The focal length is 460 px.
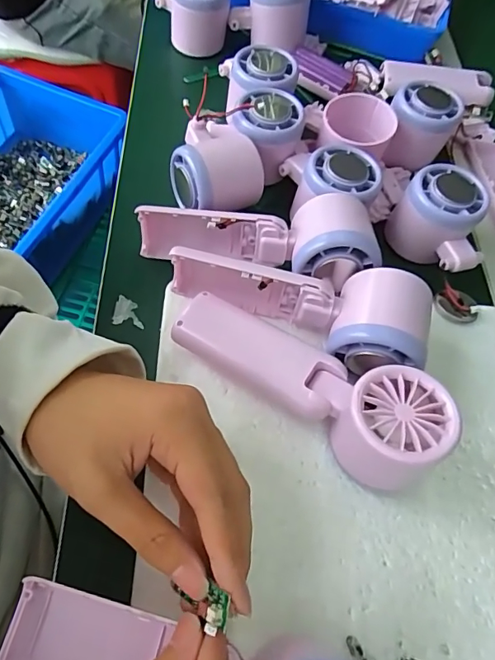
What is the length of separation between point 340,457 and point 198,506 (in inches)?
4.19

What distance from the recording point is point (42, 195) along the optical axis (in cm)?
68.4

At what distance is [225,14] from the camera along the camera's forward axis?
0.434m

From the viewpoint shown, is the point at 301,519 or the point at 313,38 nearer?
the point at 301,519

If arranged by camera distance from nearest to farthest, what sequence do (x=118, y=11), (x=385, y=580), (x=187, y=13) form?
(x=385, y=580)
(x=187, y=13)
(x=118, y=11)

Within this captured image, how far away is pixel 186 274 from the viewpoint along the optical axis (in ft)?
1.023

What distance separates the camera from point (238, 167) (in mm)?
349

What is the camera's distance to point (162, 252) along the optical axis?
1.114ft

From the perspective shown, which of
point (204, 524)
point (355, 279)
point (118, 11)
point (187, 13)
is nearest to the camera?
point (204, 524)

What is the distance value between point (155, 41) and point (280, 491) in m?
0.438

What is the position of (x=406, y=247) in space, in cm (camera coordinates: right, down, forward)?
(11.9, -6.4, 38.1)

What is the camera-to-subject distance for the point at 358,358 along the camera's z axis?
28.7 cm

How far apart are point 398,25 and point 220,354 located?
1.304ft

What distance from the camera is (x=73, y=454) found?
203 mm

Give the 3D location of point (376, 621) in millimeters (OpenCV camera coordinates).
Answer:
(64, 153, 250)

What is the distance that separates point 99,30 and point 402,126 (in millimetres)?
630

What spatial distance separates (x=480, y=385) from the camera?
1.078 ft

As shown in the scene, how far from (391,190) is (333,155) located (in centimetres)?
8.1

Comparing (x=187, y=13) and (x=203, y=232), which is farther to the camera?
(x=187, y=13)

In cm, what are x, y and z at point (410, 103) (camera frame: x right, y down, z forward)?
(12.7, -18.3, 39.7)

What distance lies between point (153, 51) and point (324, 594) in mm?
481

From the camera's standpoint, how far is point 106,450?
202 millimetres

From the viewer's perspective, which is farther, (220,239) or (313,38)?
(313,38)
